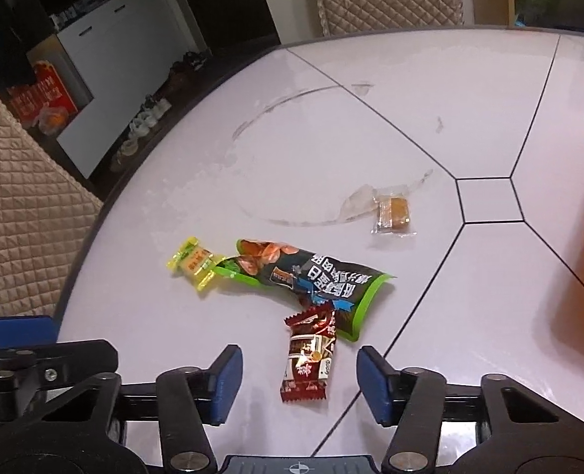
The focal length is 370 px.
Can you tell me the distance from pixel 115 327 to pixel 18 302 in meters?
0.65

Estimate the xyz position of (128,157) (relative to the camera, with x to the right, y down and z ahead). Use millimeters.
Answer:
(-947, -472, 1984)

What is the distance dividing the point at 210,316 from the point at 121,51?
244.3cm

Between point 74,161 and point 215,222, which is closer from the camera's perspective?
point 215,222

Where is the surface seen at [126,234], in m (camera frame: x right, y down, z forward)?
(-0.160, -0.004, 0.336)

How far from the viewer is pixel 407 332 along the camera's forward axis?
199mm

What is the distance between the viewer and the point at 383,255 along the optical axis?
237mm

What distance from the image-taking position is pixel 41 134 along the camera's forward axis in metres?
1.68

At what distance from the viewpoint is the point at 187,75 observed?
99.23 inches

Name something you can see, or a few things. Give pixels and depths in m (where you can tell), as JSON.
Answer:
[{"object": "red candy", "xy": [307, 358], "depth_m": 0.186}, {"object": "clear-wrapped brown sweet", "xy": [392, 214]}, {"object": "green snack packet", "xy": [299, 276], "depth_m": 0.215}, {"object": "white table", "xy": [399, 84], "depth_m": 0.370}, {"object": "small yellow candy", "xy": [195, 263], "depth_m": 0.262}]

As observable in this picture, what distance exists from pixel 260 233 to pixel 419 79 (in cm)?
25.5

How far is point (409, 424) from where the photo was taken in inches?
2.61

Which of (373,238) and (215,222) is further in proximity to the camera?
(215,222)

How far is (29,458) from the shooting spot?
45mm

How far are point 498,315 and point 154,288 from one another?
0.802ft

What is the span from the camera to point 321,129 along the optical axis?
35.1 centimetres

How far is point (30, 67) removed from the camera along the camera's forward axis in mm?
1557
